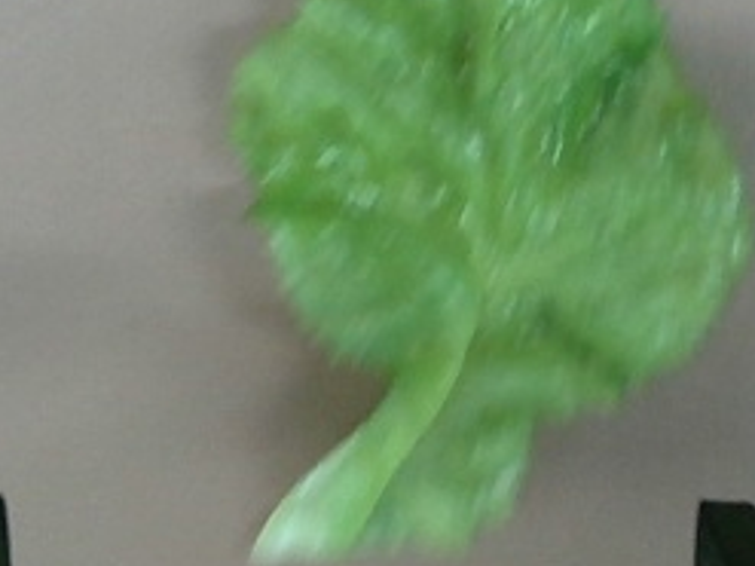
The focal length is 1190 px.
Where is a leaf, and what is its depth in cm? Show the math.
Position in the image: (499, 206)
Endpoints: (273, 253), (749, 229)
Size in pixels = sqrt((749 - 273)^2 + (253 - 229)^2) = 477 px
Actual size ≈ 11.6 cm
Depth = focal length * actual size / size in pixels = 1190 * 11.6 / 477 = 28.9 cm
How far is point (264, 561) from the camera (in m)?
0.305
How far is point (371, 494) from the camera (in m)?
0.294
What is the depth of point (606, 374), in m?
0.299
